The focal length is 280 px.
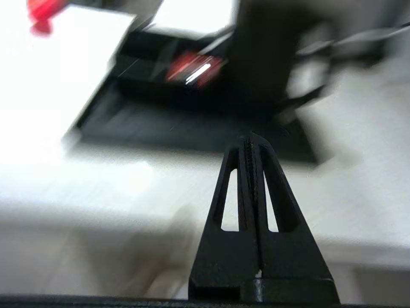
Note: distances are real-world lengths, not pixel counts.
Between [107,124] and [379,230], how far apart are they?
376 mm

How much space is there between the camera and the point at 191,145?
37.7 centimetres

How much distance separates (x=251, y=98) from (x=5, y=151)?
335 mm

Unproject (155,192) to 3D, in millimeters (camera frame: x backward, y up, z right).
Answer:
(-320, -44, -55)

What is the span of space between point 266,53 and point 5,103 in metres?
0.39

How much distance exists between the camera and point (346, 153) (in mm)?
403

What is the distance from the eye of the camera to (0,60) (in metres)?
0.51

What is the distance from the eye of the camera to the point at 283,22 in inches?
13.66

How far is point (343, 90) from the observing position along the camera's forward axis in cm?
53.2

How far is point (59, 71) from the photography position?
0.50 metres

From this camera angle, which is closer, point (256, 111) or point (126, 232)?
point (126, 232)

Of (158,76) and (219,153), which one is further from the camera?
(158,76)

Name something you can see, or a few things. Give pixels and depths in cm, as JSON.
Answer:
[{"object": "tray", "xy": [191, 128], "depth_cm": 40.2}]

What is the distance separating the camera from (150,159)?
1.178 ft

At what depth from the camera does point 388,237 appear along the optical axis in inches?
11.92

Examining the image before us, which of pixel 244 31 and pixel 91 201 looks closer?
pixel 91 201

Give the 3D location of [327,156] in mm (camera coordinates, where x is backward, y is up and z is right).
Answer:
(-392, -4, 181)

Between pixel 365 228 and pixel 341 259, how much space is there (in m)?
0.05
